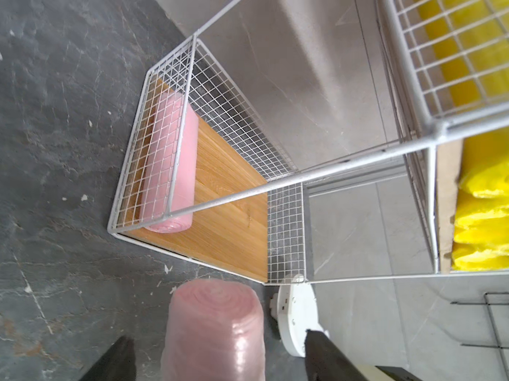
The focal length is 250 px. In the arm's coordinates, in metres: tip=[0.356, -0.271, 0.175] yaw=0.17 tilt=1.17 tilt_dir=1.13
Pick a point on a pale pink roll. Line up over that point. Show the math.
Pale pink roll: at (171, 100)
Going straight down, the gripper lands at: (49, 335)
Error right in the picture ≈ 0.044 m
Error up in the picture ≈ 0.212 m
Picture right, in the arm's axes = (cos(yaw), sin(yaw)) = (cos(0.17), sin(0.17)) = (0.986, 0.169)
Picture up, in the arm's axes = (-sin(yaw), cos(yaw)) = (-0.169, 0.986)
Move = error right × picture right + error up × picture up = 0.044 × (0.986, 0.169) + 0.212 × (-0.169, 0.986) = (0.008, 0.216) m
Target = tip + move = (0.356, -0.271) + (0.008, 0.216) = (0.364, -0.055) m
Length of the move = √(0.008² + 0.216²) = 0.216 m
Lined up before the move (within 0.02 m)? 0.216 ≥ 0.02, so no
